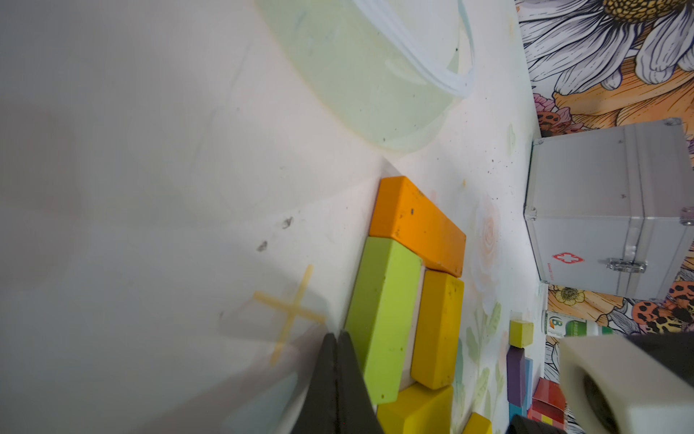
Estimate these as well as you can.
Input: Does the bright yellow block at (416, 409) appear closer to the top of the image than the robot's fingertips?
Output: No.
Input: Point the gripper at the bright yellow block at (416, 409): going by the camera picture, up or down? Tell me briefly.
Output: Down.
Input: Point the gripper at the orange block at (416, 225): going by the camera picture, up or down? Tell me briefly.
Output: Up.
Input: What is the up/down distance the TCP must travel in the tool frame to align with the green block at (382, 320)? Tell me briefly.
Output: Around 6 mm up, I think.
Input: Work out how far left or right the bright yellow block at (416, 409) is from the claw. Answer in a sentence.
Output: That's 37 mm to the right.
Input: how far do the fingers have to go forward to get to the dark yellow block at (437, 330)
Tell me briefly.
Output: 33 mm more.
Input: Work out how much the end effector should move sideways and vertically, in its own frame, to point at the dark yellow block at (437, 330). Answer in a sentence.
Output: Move the gripper 56 mm to the right and 32 mm down.
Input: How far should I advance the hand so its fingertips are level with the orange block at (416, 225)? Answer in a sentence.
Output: That'd be 40 mm.
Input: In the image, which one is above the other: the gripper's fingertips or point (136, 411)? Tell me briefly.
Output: In the image, the gripper's fingertips are above point (136, 411).
